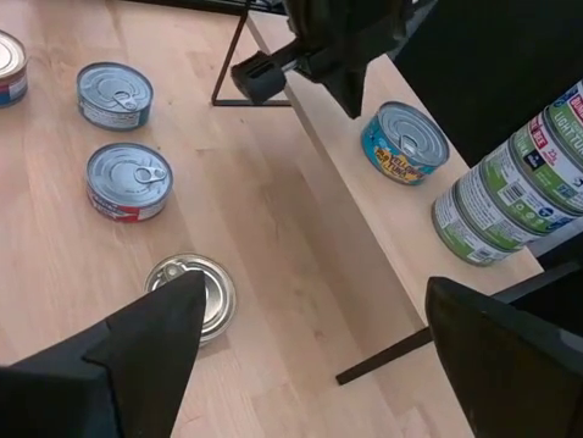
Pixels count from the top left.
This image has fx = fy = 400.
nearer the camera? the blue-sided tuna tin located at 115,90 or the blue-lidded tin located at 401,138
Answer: blue-lidded tin
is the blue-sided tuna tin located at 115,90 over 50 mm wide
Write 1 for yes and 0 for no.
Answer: 1
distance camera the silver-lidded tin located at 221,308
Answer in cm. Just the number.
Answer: 36.2
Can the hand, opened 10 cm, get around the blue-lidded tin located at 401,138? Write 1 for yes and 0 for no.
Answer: 1
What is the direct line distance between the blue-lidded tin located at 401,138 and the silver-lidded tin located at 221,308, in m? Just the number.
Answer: 0.234
